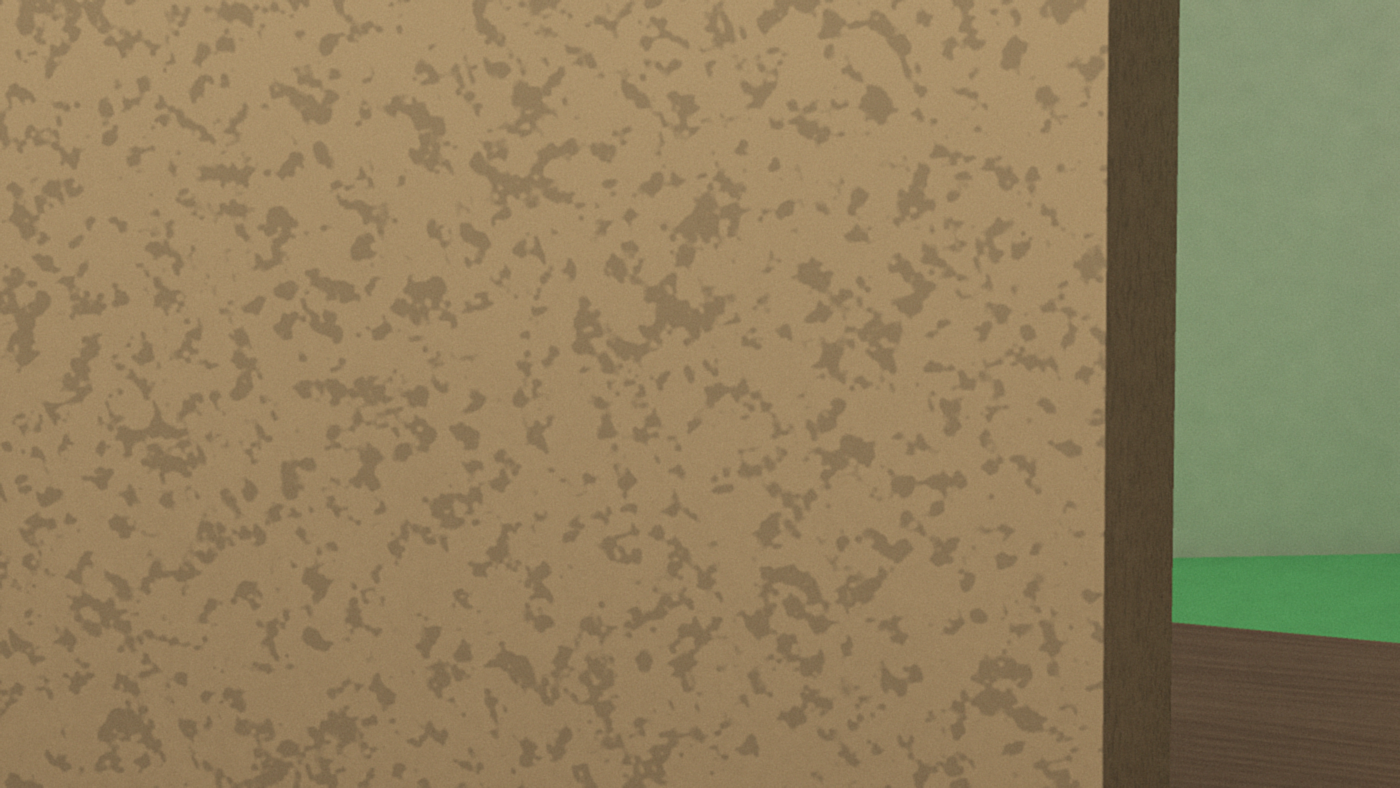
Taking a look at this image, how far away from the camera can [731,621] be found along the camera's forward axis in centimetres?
32.2

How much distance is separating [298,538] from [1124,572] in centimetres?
11.1

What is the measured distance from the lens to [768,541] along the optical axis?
0.320 metres

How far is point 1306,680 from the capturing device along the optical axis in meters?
0.739

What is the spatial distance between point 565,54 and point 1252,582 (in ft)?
11.886

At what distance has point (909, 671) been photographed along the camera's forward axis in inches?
12.57

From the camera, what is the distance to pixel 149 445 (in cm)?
33.3

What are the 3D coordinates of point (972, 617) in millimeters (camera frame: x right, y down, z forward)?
(32, 26, 317)

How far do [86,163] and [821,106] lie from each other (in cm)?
8.9

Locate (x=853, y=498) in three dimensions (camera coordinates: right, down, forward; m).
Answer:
(0.018, 0.012, 0.317)

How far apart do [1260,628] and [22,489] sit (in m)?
3.389

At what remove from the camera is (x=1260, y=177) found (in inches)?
152.35

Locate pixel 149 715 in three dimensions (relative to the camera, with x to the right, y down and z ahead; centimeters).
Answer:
(-6.8, 4.0, 34.0)

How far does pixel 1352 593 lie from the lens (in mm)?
3769

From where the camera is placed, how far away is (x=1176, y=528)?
3969 millimetres

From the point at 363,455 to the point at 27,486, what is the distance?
4.4 cm

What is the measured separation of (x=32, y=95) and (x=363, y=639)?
0.250ft

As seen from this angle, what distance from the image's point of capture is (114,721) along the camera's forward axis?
341 millimetres
